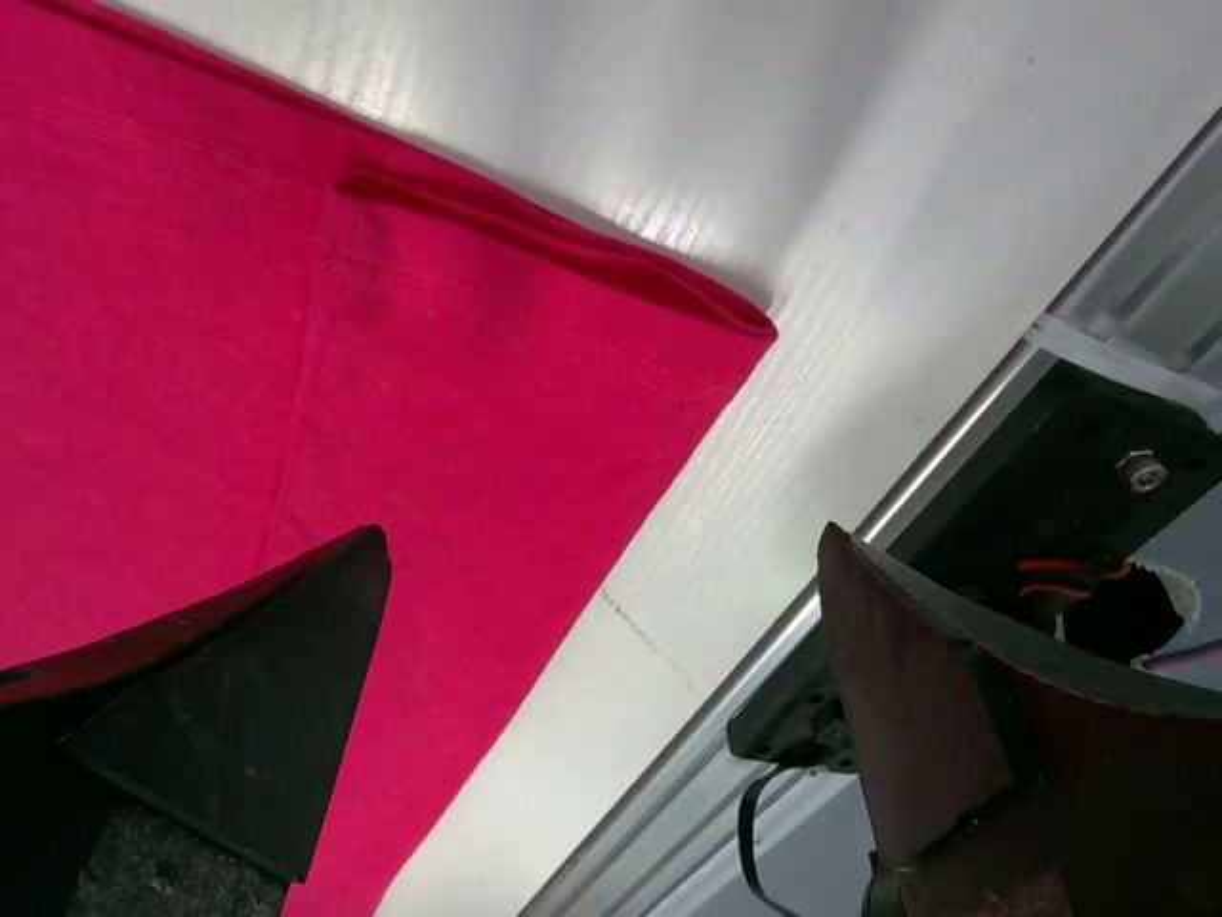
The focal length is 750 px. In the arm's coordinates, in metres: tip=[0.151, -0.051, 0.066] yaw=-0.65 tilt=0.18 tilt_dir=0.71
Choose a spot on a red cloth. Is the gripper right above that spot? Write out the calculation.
Red cloth: pixel (287, 329)
Spot straight below the gripper: (599, 390)
Gap right in the image ~ -0.076 m
Gap up in the image ~ 0.017 m
Image right, in the arm's axes = (cos(yaw), sin(yaw)) = (cos(-0.65), sin(-0.65)) = (0.796, -0.605)
Image up, in the arm's axes = (-sin(yaw), cos(yaw)) = (0.605, 0.796)
Move = gap right * image right + gap up * image up = -0.076 * (0.796, -0.605) + 0.017 * (0.605, 0.796) = (-0.050, 0.060) m
Goal = tip + move = (0.151, -0.051) + (-0.050, 0.060) = (0.101, 0.009) m
Length of the move = sqrt((-0.050)**2 + 0.060**2) = 0.078 m
Lined up (within 0.02 m)? 0.078 >= 0.02, so no
